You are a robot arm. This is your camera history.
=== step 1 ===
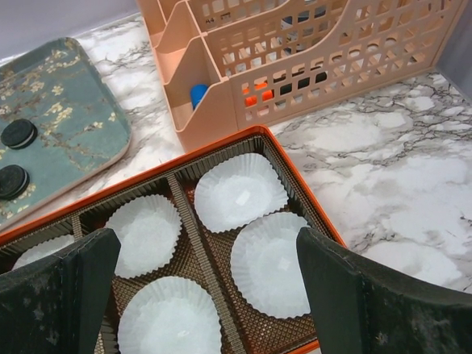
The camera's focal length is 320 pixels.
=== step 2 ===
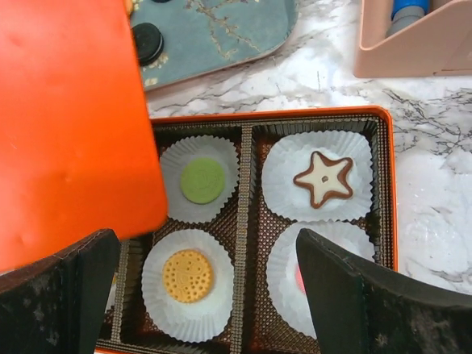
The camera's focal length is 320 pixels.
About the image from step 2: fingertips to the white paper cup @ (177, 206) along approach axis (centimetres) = 10.9
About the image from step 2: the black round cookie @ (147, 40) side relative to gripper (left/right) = left
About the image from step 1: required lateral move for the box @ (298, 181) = right
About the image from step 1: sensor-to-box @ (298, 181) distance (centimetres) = 28.3
